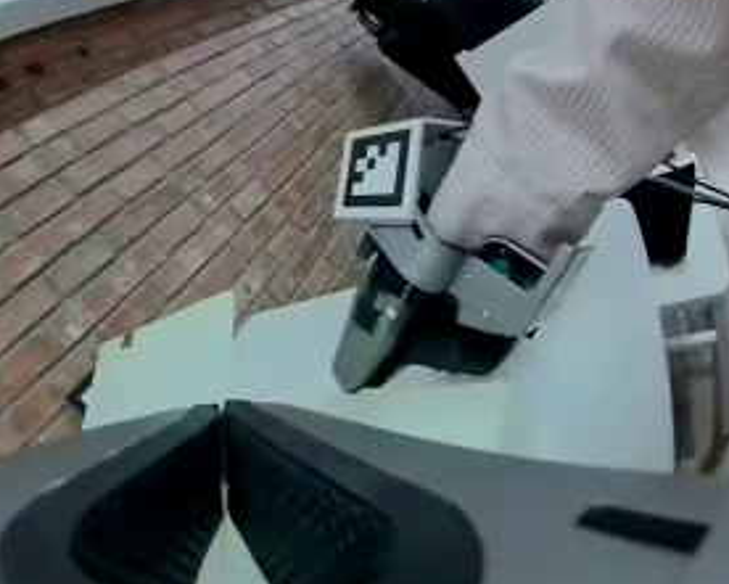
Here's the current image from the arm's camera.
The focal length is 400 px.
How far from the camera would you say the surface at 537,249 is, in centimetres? That's 23.4 cm.
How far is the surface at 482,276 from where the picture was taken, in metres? Depth: 0.241 m.
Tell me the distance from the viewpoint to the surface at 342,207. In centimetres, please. It's about 27.5 cm away.
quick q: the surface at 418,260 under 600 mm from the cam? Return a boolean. True
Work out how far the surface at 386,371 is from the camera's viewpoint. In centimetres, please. Somewhere near 30.8 cm.
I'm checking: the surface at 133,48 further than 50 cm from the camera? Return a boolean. True
